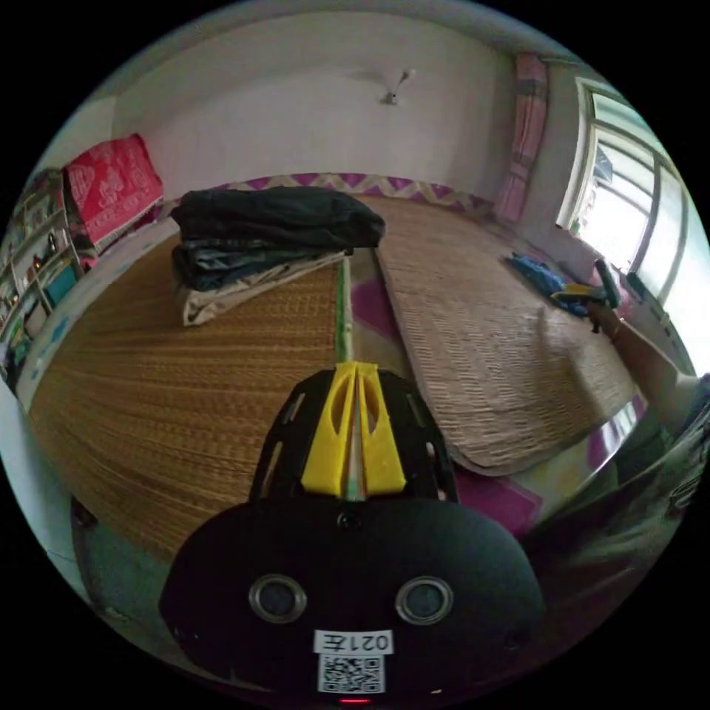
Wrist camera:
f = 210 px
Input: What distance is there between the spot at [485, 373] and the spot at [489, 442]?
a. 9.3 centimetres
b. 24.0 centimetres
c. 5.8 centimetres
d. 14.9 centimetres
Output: d. 14.9 centimetres
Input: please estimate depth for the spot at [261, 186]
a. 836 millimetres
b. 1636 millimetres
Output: b. 1636 millimetres
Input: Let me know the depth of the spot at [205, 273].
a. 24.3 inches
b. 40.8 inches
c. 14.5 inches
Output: c. 14.5 inches
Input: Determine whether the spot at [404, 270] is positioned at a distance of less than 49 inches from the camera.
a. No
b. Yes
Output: b. Yes
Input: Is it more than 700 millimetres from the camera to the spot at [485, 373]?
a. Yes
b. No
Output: b. No
